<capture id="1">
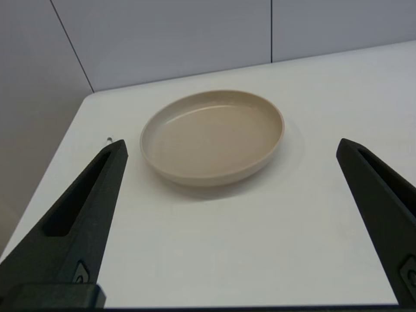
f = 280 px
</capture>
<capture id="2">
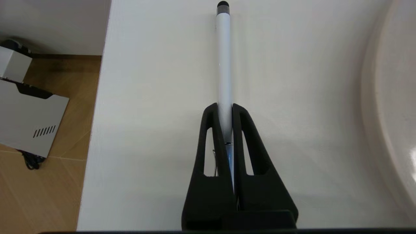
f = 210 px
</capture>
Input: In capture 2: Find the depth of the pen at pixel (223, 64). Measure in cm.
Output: 12.2 centimetres
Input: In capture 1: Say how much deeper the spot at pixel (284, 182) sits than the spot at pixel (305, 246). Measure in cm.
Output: 6.9 centimetres
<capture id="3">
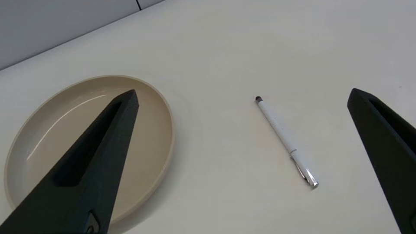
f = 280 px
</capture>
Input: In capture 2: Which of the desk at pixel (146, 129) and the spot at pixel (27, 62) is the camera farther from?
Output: the spot at pixel (27, 62)
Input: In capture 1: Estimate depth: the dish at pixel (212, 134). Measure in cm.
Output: 44.4 centimetres
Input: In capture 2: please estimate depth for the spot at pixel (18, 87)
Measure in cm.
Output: 78.6 centimetres
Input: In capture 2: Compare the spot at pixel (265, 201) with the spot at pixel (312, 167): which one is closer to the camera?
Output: the spot at pixel (265, 201)
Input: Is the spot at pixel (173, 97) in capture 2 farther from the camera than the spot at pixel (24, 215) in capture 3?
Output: yes
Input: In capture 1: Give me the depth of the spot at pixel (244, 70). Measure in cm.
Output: 61.0 centimetres
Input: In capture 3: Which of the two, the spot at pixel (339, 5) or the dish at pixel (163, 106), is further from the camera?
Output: the spot at pixel (339, 5)
